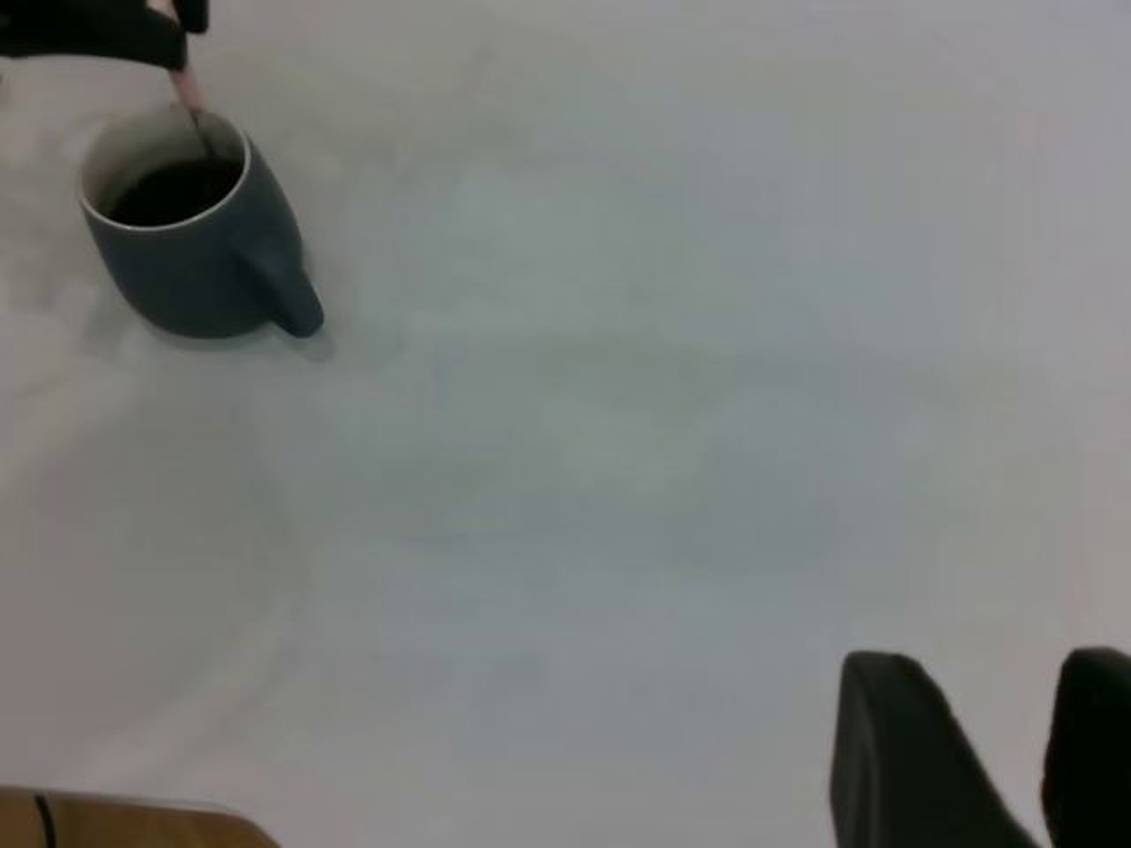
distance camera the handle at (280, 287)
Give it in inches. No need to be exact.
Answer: The camera is 21 in from the handle at (280, 287).
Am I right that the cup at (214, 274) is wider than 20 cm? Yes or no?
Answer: no
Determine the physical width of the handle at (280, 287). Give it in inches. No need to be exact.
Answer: I'd say 1 in.
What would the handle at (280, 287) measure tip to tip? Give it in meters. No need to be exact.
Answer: Around 0.06 m, longest side.
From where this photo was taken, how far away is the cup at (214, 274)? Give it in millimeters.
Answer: Around 539 mm.
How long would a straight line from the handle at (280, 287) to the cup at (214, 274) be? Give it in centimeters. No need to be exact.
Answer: My estimate is 3 cm.
